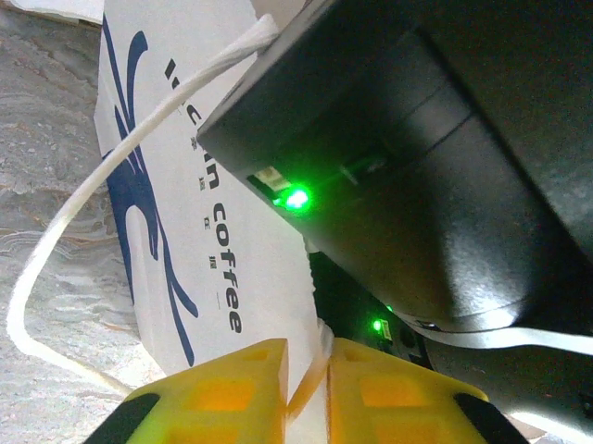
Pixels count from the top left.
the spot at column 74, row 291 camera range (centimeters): 30.4
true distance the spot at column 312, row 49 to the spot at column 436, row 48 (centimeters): 1.4
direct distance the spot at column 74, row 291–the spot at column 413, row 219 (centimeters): 33.2
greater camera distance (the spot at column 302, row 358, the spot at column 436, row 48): spot at column 302, row 358
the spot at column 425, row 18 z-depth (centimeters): 3.7
